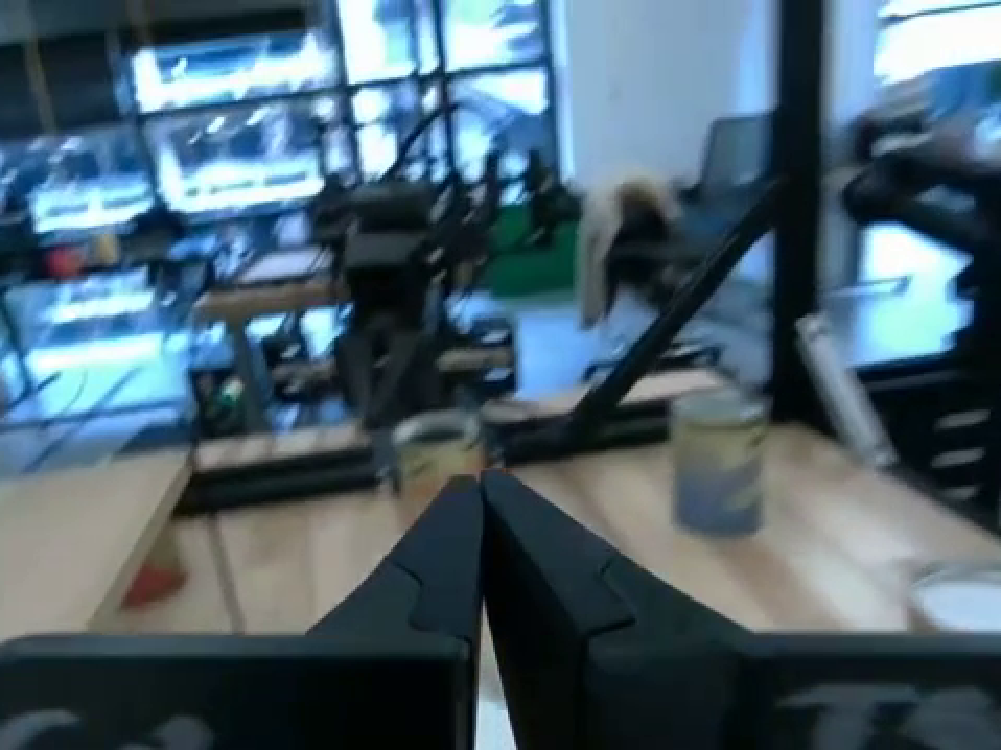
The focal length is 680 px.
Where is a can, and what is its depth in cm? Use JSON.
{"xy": [719, 416], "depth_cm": 48.2}
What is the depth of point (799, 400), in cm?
66.2
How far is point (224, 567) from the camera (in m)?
0.555
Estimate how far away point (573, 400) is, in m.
0.780
